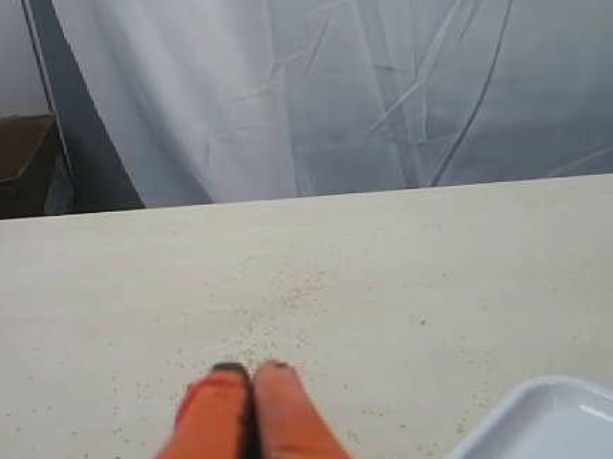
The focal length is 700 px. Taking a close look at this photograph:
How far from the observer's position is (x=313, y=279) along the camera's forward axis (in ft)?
1.905

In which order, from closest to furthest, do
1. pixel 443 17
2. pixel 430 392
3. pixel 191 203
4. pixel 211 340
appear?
1. pixel 430 392
2. pixel 211 340
3. pixel 443 17
4. pixel 191 203

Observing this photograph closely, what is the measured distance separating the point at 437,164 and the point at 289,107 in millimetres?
201

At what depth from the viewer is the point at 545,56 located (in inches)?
32.76

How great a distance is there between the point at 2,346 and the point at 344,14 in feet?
1.753

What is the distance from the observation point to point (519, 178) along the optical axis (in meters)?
0.901

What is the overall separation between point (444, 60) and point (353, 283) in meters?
0.384

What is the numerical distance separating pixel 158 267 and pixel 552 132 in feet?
1.694

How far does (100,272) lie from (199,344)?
0.165 m

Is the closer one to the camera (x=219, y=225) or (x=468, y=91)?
(x=219, y=225)

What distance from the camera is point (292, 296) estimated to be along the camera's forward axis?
0.560 m

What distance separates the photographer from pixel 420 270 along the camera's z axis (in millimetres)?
579

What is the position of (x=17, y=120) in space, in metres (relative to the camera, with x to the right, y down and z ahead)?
(-0.463, -0.176, 1.092)

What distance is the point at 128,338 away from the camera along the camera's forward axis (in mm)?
521

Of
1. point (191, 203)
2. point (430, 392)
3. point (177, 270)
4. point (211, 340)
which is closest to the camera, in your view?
point (430, 392)

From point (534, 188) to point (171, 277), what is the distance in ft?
1.191

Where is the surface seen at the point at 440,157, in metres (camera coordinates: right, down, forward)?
(0.167, -0.091, 0.899)

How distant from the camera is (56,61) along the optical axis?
103.9cm

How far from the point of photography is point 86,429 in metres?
0.434

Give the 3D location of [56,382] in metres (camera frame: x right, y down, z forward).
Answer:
(-0.174, 0.107, 0.477)

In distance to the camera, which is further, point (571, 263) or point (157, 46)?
point (157, 46)

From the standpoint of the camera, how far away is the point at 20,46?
1.047 metres

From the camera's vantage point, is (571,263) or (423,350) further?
(571,263)
